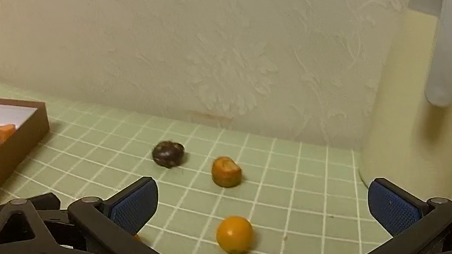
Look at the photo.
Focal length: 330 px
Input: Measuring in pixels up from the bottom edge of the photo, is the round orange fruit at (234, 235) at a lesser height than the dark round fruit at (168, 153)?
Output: Yes.
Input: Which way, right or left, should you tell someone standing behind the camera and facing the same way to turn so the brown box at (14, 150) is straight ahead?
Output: Left.
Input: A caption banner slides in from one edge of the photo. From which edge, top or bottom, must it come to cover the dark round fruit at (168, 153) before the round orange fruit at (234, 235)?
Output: Top.
